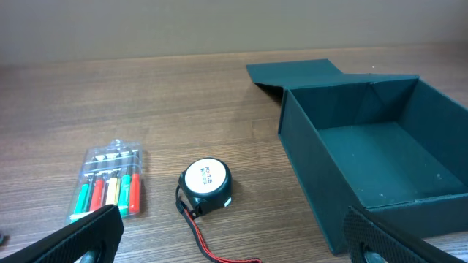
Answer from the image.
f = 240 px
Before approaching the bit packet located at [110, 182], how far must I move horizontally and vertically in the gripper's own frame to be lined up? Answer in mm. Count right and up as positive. [-144, -101]
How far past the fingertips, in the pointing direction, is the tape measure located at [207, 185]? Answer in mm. 125
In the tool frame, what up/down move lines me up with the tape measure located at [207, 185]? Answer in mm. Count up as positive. -85
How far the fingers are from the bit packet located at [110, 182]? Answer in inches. 9.1
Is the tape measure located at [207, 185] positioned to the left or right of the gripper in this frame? left
